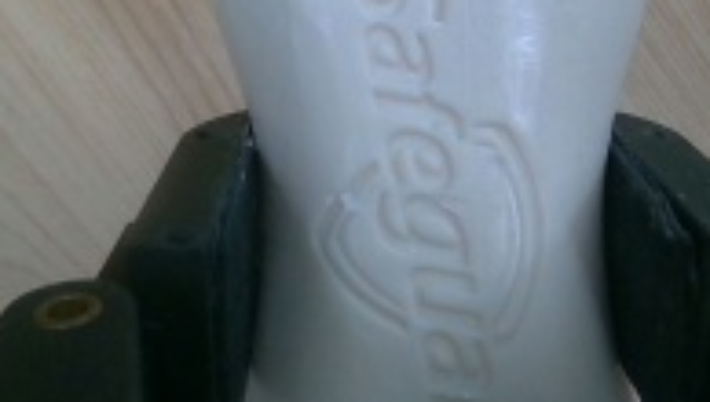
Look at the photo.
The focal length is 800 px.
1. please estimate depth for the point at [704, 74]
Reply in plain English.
It's 0.173 m away.
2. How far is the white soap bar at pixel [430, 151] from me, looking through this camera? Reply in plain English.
Estimated at 0.083 m.
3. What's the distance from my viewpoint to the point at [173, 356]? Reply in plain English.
0.073 m or so.
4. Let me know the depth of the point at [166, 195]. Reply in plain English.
0.079 m.
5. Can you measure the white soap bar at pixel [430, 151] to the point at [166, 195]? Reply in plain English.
About 0.027 m.
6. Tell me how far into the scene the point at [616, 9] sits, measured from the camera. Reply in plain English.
That's 0.085 m.
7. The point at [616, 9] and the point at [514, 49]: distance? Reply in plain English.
My estimate is 0.013 m.
